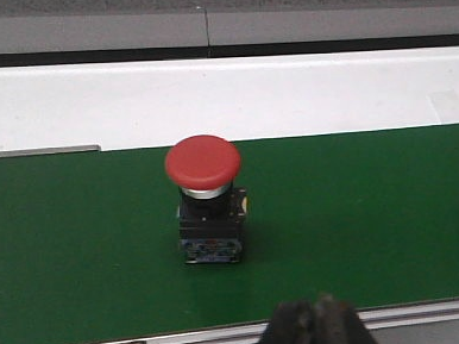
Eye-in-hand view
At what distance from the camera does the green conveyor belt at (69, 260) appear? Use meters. Around 0.346 m.
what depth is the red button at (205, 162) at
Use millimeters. 303 mm from the camera.
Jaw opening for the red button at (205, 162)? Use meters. Roughly 0.038 m.
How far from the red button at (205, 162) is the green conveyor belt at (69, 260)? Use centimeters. About 11.1 cm, straight-line.
